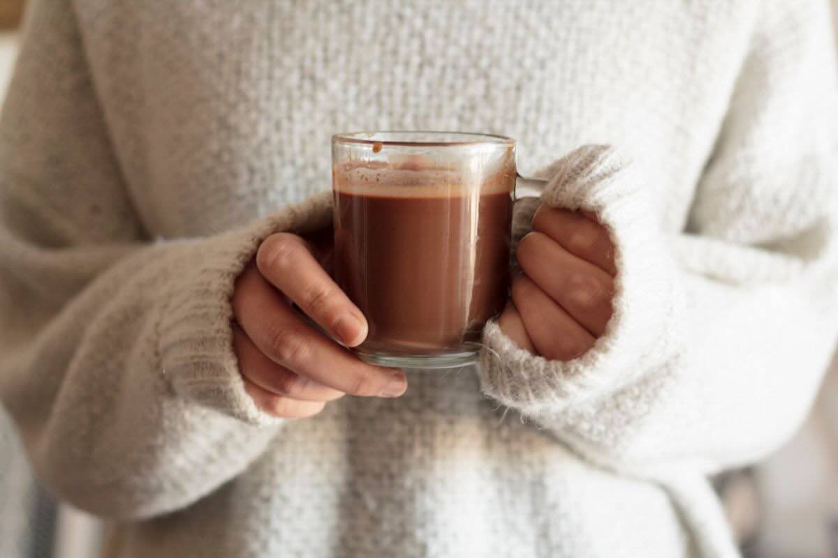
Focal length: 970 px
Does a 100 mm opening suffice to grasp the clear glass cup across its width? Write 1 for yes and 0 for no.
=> 1
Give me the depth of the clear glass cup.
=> 407 mm
